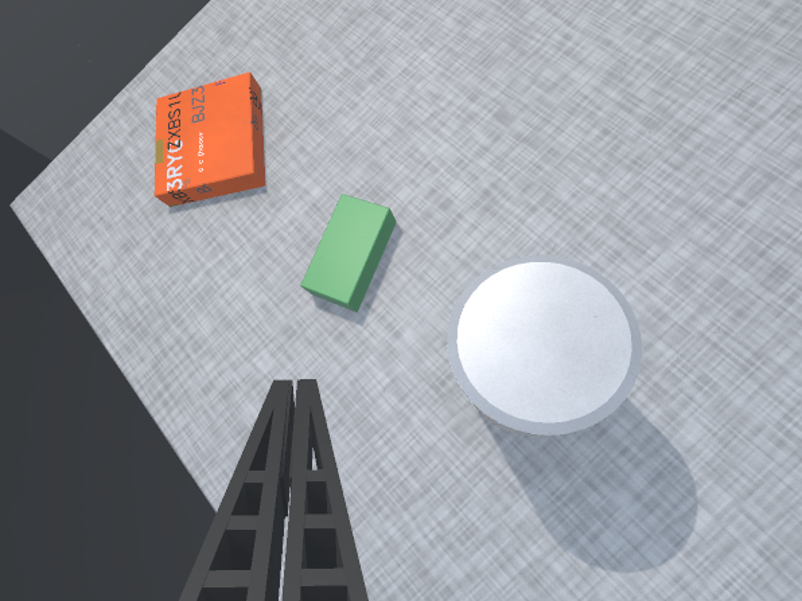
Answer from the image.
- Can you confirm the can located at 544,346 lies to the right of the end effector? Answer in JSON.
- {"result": true}
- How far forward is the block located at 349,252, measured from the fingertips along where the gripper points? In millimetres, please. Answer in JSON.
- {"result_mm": 201}
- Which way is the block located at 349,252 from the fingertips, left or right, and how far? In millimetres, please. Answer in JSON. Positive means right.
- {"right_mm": 19}
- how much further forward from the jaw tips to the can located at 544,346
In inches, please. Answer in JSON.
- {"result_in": 2.4}
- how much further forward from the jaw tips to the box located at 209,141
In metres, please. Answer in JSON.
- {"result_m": 0.295}
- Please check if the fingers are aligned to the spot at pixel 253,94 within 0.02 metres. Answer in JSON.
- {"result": false}
